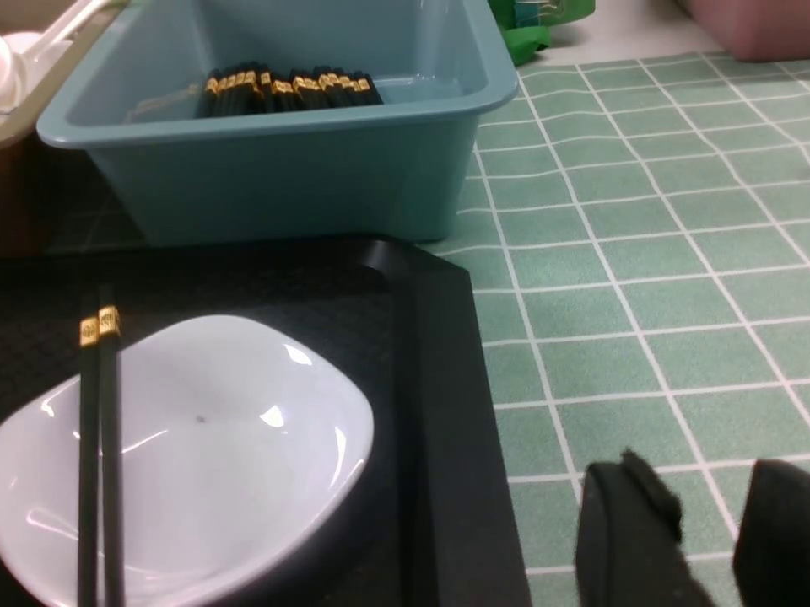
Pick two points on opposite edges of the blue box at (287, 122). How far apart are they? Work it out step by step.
Real size ≈ 21.1 cm
Edge pixels: (38, 122), (478, 122)
Size in the image = 478 - 38 = 440 px
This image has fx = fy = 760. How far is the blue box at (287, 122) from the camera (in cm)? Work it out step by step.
Distance from the camera = focal length · real size / size in the image = 760 · 21.1 / 440 = 36.4 cm
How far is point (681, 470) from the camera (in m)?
0.294
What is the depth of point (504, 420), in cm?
32.1
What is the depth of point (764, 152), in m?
0.487
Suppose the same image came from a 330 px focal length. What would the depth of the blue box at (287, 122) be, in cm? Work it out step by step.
Distance from the camera = focal length · real size / size in the image = 330 · 21.1 / 440 = 15.8 cm
